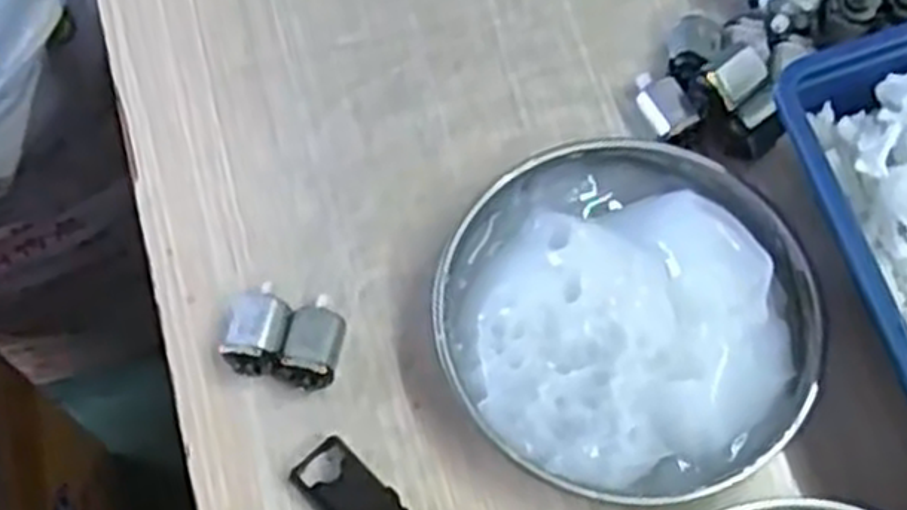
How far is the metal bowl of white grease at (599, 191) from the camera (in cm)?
37.1
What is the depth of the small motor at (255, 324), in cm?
37.3
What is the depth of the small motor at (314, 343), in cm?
37.5
